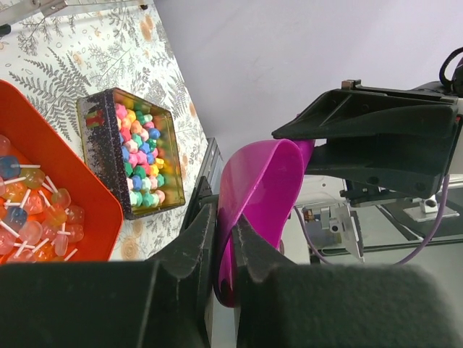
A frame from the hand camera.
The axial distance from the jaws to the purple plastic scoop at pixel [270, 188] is 4.3 cm.
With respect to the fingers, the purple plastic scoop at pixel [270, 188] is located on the right.
